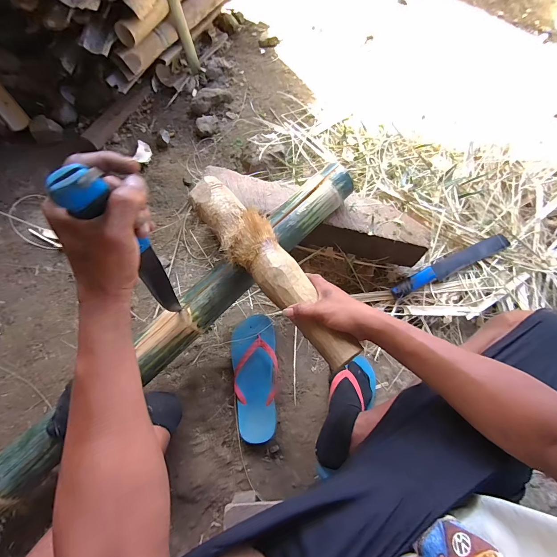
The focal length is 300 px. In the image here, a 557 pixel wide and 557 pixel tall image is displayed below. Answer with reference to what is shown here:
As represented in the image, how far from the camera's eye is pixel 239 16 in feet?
4.125

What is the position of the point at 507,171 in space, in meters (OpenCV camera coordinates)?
(0.663, -0.310, 0.882)

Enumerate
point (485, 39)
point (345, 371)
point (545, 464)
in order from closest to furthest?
point (545, 464), point (345, 371), point (485, 39)

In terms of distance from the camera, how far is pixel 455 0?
1447 mm

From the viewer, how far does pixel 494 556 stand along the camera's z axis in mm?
241

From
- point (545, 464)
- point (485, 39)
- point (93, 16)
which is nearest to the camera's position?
point (545, 464)

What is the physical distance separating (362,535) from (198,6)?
146.7 centimetres

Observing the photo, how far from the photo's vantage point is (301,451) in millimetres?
675

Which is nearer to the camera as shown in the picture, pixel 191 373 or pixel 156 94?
pixel 191 373

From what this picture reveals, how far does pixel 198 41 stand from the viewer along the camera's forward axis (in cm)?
111.6

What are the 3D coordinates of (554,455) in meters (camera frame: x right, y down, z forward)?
(0.279, 0.179, 0.308)

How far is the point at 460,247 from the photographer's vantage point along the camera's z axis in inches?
33.31

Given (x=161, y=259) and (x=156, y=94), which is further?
(x=156, y=94)

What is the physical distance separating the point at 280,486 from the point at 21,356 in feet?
2.074

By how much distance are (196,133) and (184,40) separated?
30.4 cm

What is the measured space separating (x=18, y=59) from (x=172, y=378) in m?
1.121

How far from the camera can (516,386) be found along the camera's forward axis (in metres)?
0.332

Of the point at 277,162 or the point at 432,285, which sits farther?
the point at 277,162

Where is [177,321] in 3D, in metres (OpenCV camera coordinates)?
(-0.192, 0.083, 0.581)

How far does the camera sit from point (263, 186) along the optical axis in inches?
30.23

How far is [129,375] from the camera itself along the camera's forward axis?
0.269 m

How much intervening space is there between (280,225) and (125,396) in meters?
0.447

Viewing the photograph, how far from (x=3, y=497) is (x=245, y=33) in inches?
62.94
